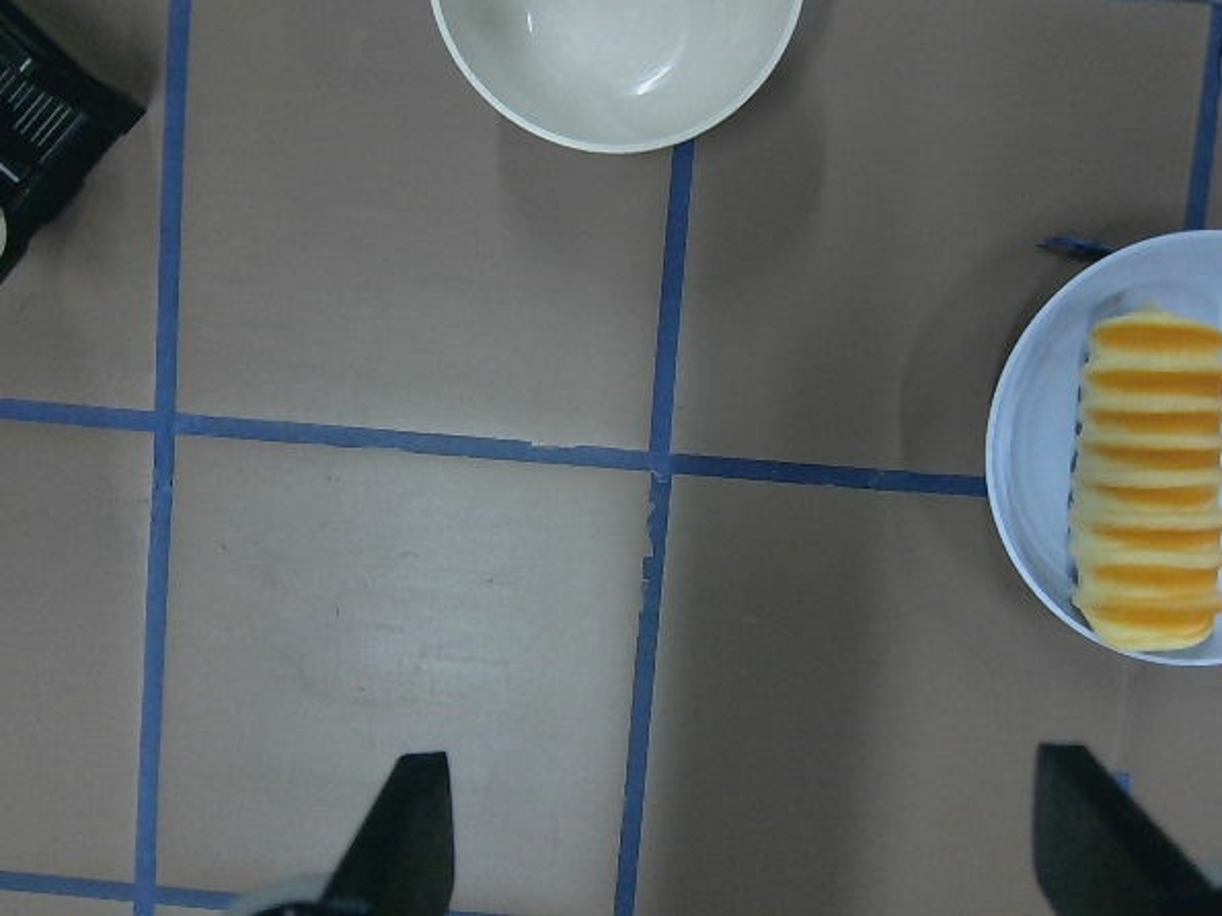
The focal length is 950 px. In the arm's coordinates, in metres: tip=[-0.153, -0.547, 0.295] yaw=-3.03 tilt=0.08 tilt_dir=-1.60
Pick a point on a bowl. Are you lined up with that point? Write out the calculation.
Bowl: at (613, 42)
Going straight down, the gripper lands at: (687, 523)
Gap right in the picture ≈ -0.031 m
Gap up in the picture ≈ 0.227 m
Picture right, in the arm's axes = (cos(yaw), sin(yaw)) = (cos(-3.03), sin(-3.03)) = (-0.994, -0.111)
Picture up, in the arm's axes = (-sin(yaw), cos(yaw)) = (0.111, -0.994)
Move = gap right × picture right + gap up × picture up = -0.031 × (-0.994, -0.111) + 0.227 × (0.111, -0.994) = (0.056, -0.222) m
New position = tip + move = (-0.153, -0.547) + (0.056, -0.222) = (-0.097, -0.769) m
Length of the move = √(0.056² + (-0.222)²) = 0.229 m
Lined up (within 0.02 m)? 0.229 ≥ 0.02, so no
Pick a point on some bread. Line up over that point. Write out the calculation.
Bread: at (1147, 520)
Going straight down, the gripper lands at: (687, 523)
Gap right in the picture ≈ 0.198 m
Gap up in the picture ≈ 0.004 m
Picture right, in the arm's axes = (cos(yaw), sin(yaw)) = (cos(-3.03), sin(-3.03)) = (-0.994, -0.111)
Picture up, in the arm's axes = (-sin(yaw), cos(yaw)) = (0.111, -0.994)
Move = gap right × picture right + gap up × picture up = 0.198 × (-0.994, -0.111) + 0.004 × (0.111, -0.994) = (-0.196, -0.026) m
New position = tip + move = (-0.153, -0.547) + (-0.196, -0.026) = (-0.349, -0.573) m
Length of the move = √((-0.196)² + (-0.026)²) = 0.198 m
Already lined up (within 0.02 m)? 0.198 ≥ 0.02, so no
